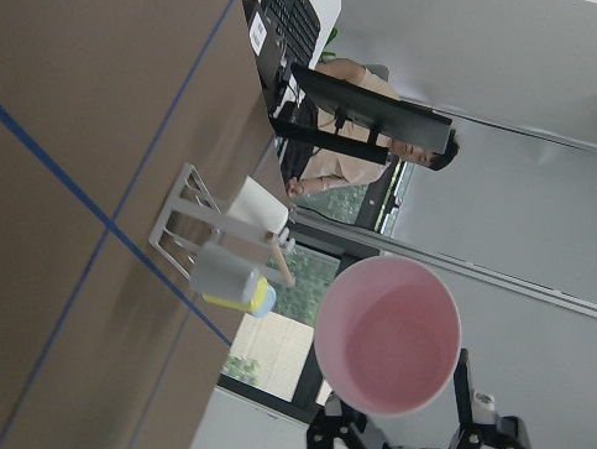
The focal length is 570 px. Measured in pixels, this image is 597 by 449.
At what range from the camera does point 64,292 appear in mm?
658

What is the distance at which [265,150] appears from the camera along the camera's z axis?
1.205m

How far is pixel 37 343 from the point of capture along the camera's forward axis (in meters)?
0.635

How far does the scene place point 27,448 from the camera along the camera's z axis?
681 mm

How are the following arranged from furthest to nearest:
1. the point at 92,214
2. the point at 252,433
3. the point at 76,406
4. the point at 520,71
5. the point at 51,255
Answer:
the point at 520,71, the point at 252,433, the point at 76,406, the point at 92,214, the point at 51,255

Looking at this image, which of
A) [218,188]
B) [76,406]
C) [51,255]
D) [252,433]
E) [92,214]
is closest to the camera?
[51,255]

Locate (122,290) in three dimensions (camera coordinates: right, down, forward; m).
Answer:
(-0.245, 0.092, 0.794)

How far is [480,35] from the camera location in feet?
8.243

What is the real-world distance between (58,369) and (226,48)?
51.3 cm

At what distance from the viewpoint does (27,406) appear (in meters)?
0.655

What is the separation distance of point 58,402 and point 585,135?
9.317 feet

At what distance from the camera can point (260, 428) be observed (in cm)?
236.4

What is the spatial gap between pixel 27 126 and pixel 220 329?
0.852 meters

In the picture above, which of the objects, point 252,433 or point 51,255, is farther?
point 252,433

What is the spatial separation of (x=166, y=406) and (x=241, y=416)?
4.439 feet

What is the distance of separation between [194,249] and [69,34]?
15.88 inches

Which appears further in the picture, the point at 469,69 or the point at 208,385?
the point at 469,69

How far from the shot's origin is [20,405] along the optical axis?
640mm

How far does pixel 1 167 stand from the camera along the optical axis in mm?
498

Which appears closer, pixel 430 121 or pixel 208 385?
pixel 430 121

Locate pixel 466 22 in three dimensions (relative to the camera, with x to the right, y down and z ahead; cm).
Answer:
(71.2, -85.6, 247.1)

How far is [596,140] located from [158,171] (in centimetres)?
269.3

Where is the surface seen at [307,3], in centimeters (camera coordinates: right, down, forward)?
(2.1, -54.9, 142.3)
